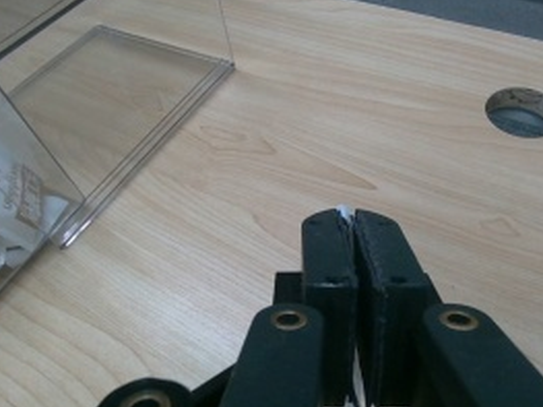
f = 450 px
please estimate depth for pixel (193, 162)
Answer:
That's 30.0 cm.
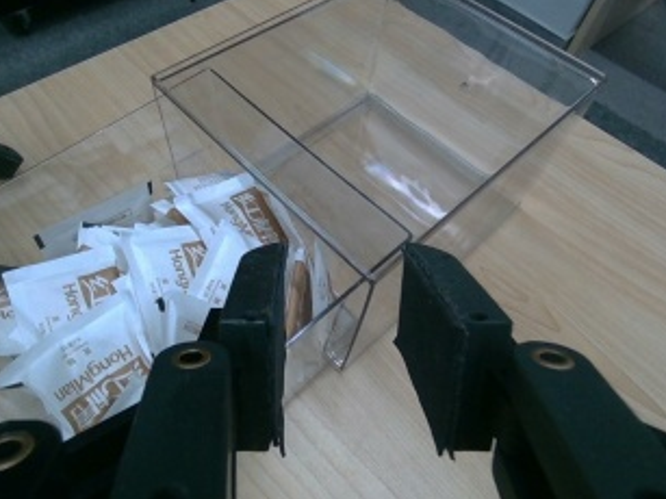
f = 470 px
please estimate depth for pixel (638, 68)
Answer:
That's 144.1 cm.
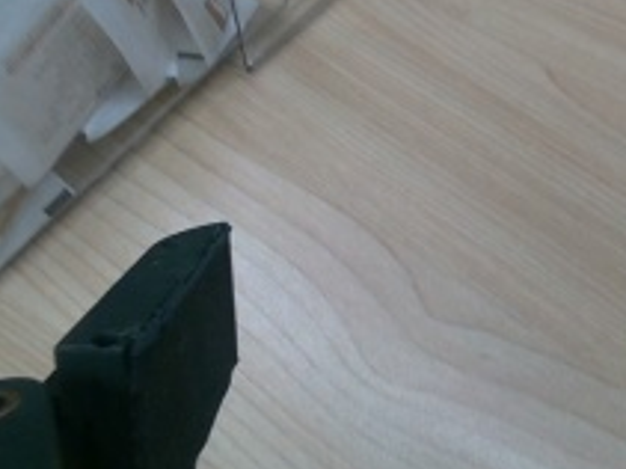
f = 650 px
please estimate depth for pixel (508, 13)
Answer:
That's 25.3 cm.
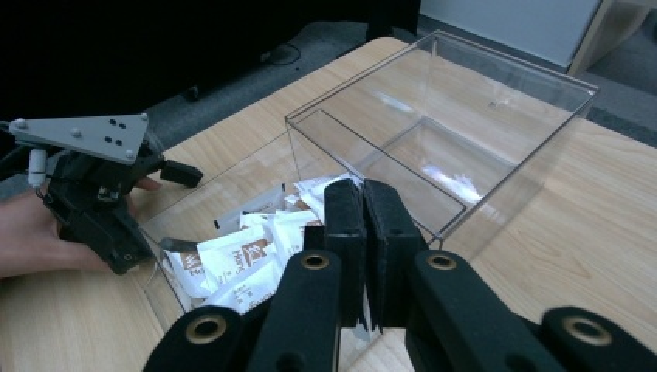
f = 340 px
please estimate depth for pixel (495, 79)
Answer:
That's 31.2 cm.
